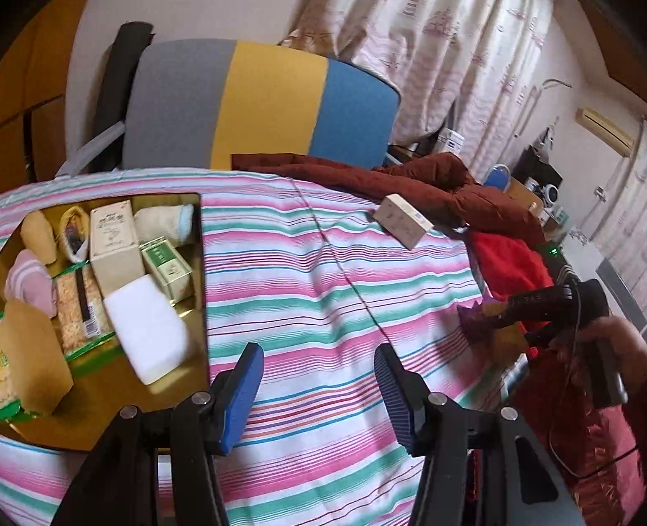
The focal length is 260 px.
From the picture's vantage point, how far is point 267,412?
0.549 ft

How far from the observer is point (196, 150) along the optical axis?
816mm

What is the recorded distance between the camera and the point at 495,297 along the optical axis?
408 millimetres

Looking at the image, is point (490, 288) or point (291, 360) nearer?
point (291, 360)

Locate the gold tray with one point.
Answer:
(114, 418)

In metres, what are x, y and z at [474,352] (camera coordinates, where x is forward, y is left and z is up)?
(0.287, -0.203, -0.116)

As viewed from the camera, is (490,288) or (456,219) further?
(456,219)

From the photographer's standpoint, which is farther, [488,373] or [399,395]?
[488,373]

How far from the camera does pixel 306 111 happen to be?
2.898 ft

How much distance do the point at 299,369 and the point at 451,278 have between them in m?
0.339

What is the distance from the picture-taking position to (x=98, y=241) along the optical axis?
0.570 feet

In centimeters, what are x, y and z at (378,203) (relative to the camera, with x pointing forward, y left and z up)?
(54.6, -12.0, 13.0)

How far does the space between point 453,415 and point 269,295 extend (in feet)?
0.726

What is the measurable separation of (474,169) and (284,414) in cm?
188.9

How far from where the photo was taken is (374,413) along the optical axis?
19.6 centimetres

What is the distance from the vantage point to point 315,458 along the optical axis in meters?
0.149

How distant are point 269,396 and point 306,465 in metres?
0.062

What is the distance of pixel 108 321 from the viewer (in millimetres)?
156
